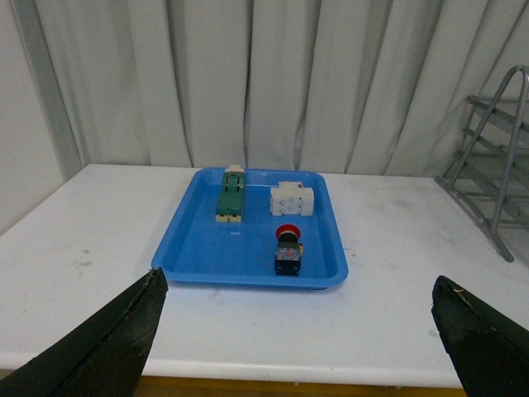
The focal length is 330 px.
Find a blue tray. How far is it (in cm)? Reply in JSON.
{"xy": [202, 250], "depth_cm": 51.0}
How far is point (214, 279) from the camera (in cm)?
41.5
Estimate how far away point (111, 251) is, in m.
0.503
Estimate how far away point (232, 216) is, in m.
0.565
